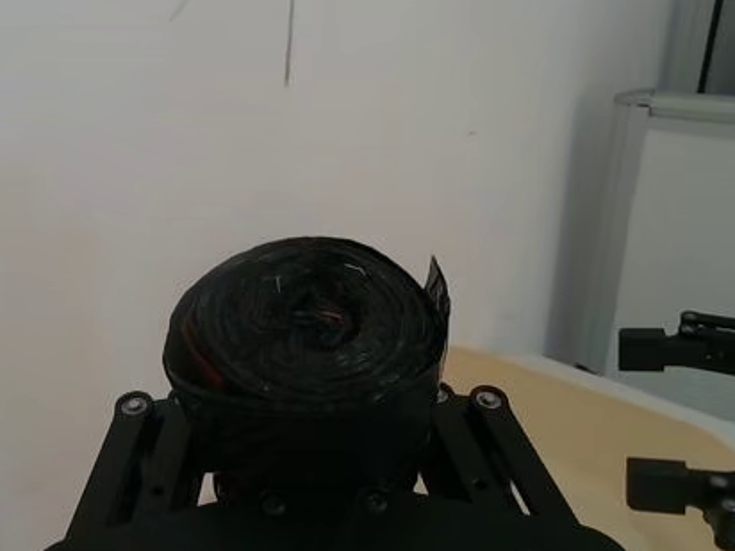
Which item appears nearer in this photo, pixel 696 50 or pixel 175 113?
pixel 175 113

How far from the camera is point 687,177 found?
0.729 meters

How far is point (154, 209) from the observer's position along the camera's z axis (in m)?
0.333

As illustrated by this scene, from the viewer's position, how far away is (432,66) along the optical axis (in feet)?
1.630

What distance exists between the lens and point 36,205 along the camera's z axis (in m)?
0.276

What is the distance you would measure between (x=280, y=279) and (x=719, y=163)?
681mm

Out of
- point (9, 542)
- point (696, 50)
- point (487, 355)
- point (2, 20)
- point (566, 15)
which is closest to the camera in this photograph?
point (2, 20)

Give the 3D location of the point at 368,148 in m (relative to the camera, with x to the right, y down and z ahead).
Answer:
(0.000, -0.082, 0.461)

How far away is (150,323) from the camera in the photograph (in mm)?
349

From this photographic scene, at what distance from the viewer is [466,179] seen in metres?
0.586

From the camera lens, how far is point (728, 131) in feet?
2.296

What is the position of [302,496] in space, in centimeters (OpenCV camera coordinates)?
(-1.1, 3.7, 11.8)

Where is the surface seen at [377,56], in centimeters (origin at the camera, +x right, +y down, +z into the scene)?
(0.5, -13.6, 43.9)

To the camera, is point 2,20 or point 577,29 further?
point 577,29

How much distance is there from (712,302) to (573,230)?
0.561ft

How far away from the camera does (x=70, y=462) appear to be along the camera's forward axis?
32.2 centimetres

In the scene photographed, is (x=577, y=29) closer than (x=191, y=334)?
No

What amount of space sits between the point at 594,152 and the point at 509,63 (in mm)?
291

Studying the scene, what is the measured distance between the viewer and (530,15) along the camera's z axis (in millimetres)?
604

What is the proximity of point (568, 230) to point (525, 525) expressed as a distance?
0.768 meters

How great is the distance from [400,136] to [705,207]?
394 mm

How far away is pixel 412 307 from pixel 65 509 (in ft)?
0.869

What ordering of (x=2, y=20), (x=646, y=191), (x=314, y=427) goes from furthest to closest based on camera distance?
(x=646, y=191) → (x=2, y=20) → (x=314, y=427)
